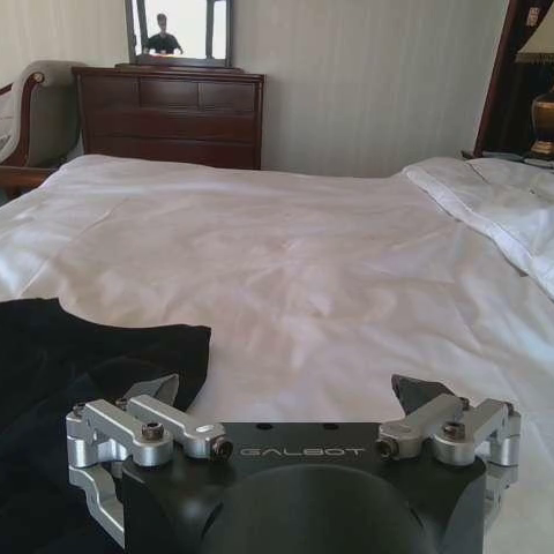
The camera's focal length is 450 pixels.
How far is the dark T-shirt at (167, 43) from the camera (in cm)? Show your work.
True size ≈ 21.8 cm
Edge pixels: (147, 43), (179, 43)
Size in the image = 179 - 147 = 32 px
Depth = focal length × true size / size in the image = 450 × 21.8 / 32 = 306.6 cm
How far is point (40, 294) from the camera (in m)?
0.63
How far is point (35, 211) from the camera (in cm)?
98.3
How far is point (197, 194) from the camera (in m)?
1.12
